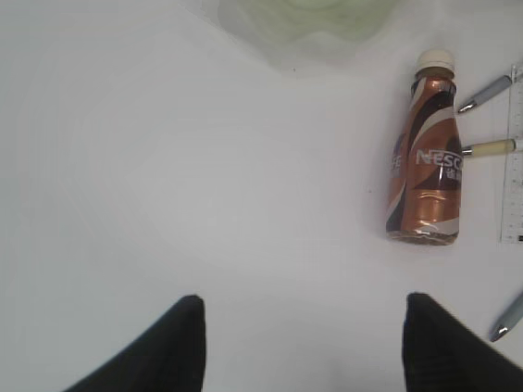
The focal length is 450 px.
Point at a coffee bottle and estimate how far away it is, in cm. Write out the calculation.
Location: (428, 158)
Edge pixels: (396, 145), (462, 150)
Span in pixels = √((462 - 396)² + (150 - 145)²) = 66 px
True span ≈ 5.2 cm
Depth = focal length · true span / span in pixels = 450 · 5.2 / 66 = 35.5 cm
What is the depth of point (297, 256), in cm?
39.8
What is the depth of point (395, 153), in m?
0.38
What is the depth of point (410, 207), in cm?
35.4
